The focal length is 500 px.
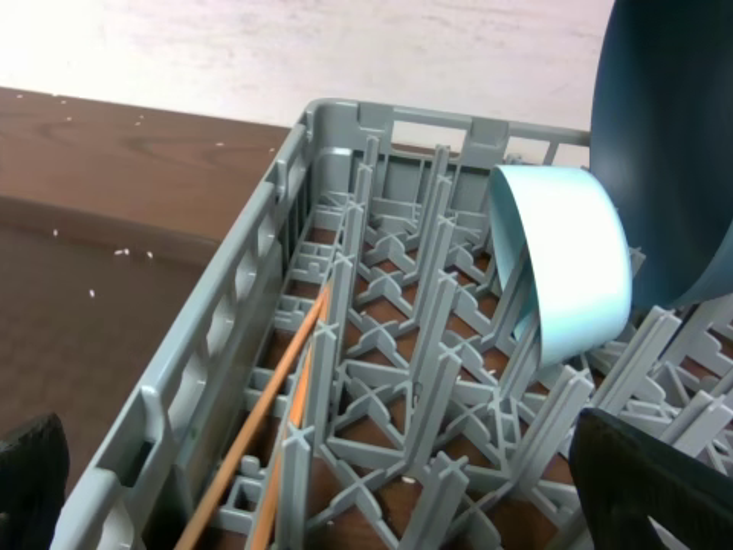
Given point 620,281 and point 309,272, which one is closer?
point 620,281

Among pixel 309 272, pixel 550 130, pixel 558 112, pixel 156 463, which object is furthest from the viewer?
pixel 558 112

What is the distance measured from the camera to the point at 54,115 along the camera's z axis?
1.844 feet

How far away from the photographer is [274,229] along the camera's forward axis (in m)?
0.30

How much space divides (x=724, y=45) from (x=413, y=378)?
25.3 cm

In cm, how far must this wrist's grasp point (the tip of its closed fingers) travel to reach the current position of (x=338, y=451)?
17.1

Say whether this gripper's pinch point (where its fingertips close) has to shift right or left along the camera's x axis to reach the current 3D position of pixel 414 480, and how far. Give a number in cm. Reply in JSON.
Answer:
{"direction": "right", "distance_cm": 3.4}

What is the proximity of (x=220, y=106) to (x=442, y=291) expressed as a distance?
1.536 feet

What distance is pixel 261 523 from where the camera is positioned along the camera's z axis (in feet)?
0.69

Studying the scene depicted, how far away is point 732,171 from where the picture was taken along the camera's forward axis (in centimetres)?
27.6

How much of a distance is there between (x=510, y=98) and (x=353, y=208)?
1.161ft

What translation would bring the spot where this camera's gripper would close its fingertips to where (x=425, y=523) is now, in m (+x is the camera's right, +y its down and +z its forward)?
(0.030, 0.055, 0.086)

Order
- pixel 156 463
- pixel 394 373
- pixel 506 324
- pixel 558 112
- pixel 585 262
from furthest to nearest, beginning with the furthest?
pixel 558 112 → pixel 506 324 → pixel 394 373 → pixel 585 262 → pixel 156 463

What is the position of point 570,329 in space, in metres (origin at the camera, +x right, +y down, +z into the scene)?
(0.097, 0.026, 0.248)

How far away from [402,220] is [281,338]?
164mm

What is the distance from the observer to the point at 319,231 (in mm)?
425

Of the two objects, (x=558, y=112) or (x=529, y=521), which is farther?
(x=558, y=112)

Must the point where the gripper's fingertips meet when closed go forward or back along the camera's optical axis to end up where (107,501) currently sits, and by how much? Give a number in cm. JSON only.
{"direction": "forward", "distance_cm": 4.3}

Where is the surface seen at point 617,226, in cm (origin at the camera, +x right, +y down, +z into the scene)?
(12.1, -2.3, 25.2)

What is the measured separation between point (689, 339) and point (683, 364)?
0.02 meters

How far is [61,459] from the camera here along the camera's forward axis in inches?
3.27

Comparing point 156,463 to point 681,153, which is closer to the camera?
point 156,463

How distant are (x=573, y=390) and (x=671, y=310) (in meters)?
0.09

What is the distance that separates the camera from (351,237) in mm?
301

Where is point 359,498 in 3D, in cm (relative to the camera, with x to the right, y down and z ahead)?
(-0.4, 10.4, 23.1)

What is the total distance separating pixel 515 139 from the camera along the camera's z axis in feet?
1.41

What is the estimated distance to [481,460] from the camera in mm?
266
